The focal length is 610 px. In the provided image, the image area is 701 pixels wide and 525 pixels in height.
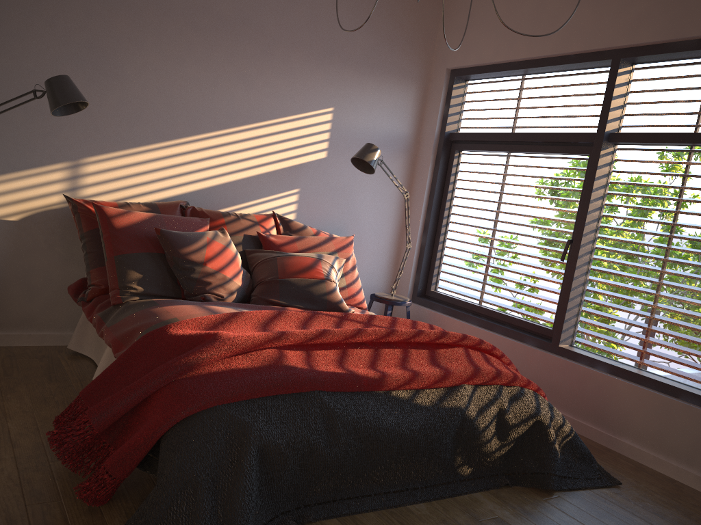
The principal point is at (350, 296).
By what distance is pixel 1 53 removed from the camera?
3.41 metres

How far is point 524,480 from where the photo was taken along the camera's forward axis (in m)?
2.89

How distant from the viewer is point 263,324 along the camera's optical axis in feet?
9.11

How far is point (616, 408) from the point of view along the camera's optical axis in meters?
3.57

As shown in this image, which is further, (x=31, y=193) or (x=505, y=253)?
(x=505, y=253)

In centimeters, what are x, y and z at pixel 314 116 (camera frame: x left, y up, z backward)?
(27, 135, -455)

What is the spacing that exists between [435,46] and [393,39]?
16.7 inches

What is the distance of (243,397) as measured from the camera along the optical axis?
2201 millimetres

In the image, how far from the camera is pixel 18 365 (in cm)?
345

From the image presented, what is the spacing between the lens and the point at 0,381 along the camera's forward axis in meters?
3.18

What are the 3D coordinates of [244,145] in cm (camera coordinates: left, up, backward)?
(75, 107, -431)

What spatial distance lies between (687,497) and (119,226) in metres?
3.32

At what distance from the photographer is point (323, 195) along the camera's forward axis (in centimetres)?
475

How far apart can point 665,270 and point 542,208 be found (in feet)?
3.26

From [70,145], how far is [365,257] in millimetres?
2379

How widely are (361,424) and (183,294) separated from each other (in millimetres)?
1572

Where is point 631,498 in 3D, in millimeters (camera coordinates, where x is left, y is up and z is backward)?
(-1363, -985, -2940)

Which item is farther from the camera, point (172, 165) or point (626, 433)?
point (172, 165)

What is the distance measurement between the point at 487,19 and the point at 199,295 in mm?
3017

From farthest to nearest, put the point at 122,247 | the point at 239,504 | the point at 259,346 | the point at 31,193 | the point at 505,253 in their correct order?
the point at 505,253, the point at 31,193, the point at 122,247, the point at 259,346, the point at 239,504

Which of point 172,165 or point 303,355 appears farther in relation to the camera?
point 172,165

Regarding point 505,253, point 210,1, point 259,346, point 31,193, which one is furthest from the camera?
point 505,253

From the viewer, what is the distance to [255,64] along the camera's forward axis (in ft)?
13.8
